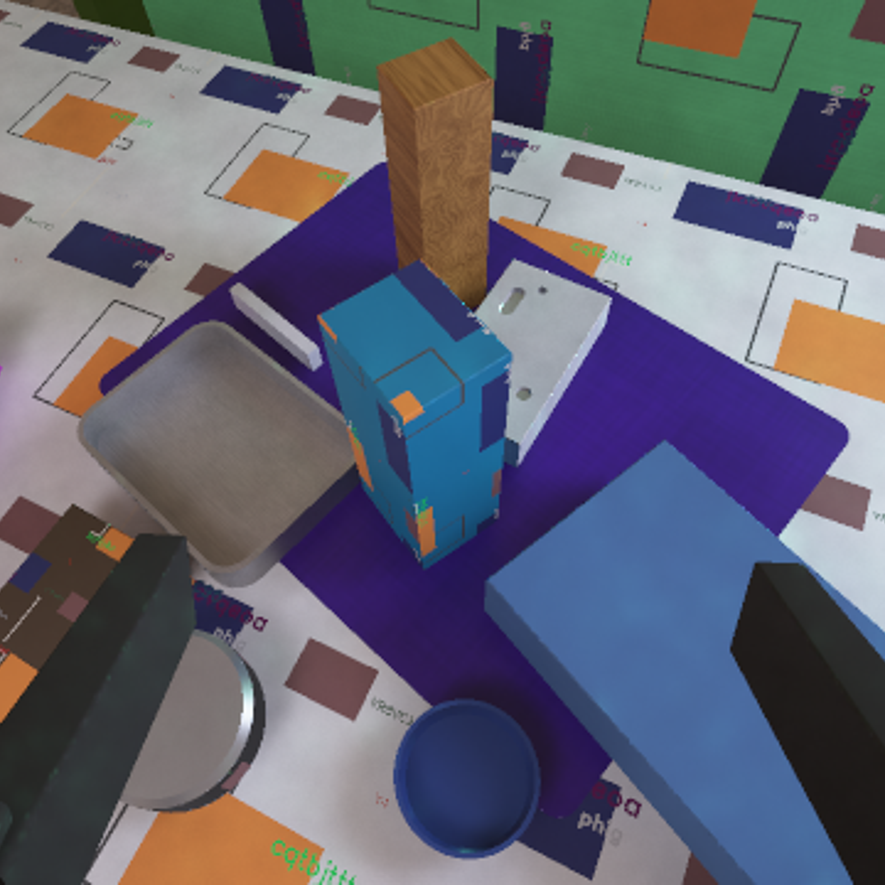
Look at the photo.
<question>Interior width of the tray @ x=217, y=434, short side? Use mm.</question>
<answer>~113mm</answer>
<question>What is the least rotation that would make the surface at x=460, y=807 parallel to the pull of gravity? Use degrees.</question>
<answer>~90°</answer>
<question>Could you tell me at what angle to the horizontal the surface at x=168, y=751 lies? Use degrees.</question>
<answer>~0°</answer>
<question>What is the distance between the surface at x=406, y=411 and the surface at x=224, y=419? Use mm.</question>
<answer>~231mm</answer>
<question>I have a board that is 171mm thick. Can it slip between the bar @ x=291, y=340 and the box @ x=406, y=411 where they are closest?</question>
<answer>no</answer>
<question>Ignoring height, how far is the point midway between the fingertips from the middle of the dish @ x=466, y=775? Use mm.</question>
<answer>~5mm</answer>
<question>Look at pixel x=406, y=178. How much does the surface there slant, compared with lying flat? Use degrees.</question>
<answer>~90°</answer>
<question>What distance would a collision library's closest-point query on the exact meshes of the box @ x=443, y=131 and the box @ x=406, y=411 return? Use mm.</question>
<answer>~93mm</answer>
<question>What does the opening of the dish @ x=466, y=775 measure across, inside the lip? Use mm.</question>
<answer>~65mm</answer>
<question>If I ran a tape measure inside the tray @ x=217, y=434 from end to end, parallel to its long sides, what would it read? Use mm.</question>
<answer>~149mm</answer>
